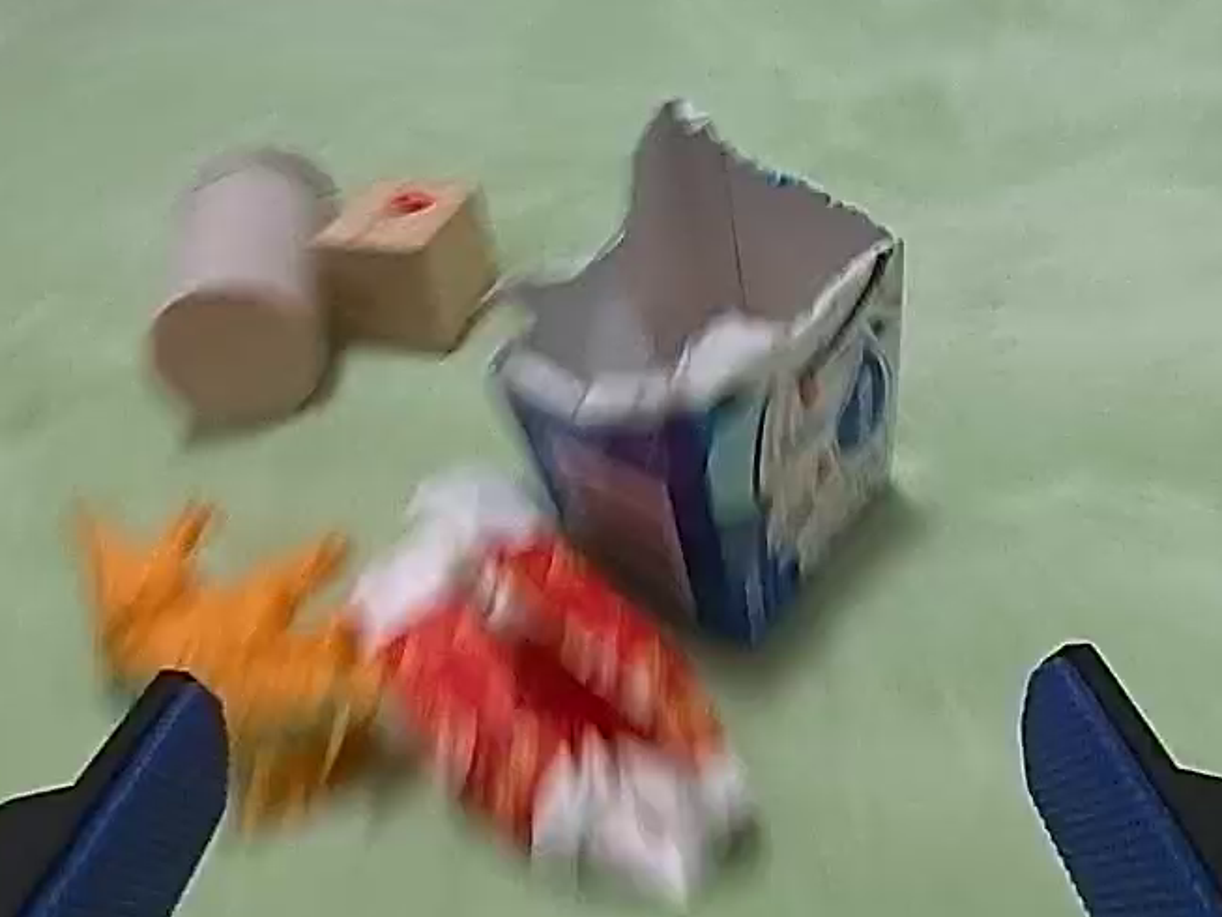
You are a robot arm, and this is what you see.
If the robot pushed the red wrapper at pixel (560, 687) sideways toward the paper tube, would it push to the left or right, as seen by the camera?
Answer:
Left
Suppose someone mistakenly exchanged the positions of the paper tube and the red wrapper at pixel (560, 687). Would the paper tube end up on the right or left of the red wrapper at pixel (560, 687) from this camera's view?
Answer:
Right
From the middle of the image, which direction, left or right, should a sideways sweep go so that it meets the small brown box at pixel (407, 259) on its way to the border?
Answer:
Left
